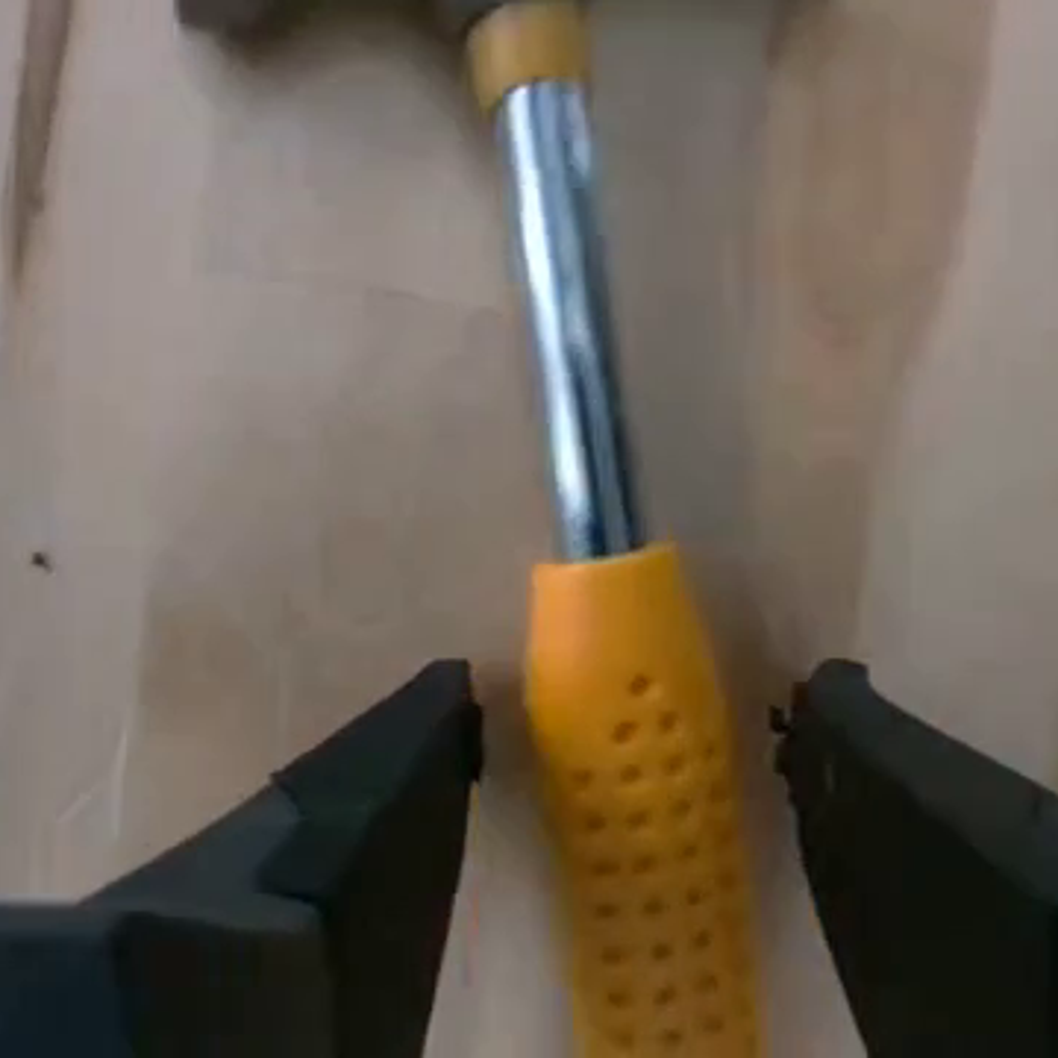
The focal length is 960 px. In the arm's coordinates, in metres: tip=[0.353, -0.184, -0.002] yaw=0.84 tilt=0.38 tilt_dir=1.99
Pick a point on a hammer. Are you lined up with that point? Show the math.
Hammer: at (612, 747)
Where the gripper would land: (621, 704)
Offset right in the image ~ -0.004 m
Offset up in the image ~ -0.002 m
Image right, in the arm's axes = (cos(yaw), sin(yaw)) = (cos(0.84), sin(0.84)) = (0.667, 0.745)
Image up, in the arm's axes = (-sin(yaw), cos(yaw)) = (-0.745, 0.667)
Move = offset right * image right + offset up * image up = -0.004 * (0.667, 0.745) + (-0.002) * (-0.745, 0.667) = (-0.001, -0.004) m
Goal = tip + move = (0.353, -0.184) + (-0.001, -0.004) = (0.352, -0.188) m
Distance to move = sqrt((-0.001)**2 + (-0.004)**2) = 0.004 m
Lined up (within 0.02 m)? 0.004 < 0.02, so yes
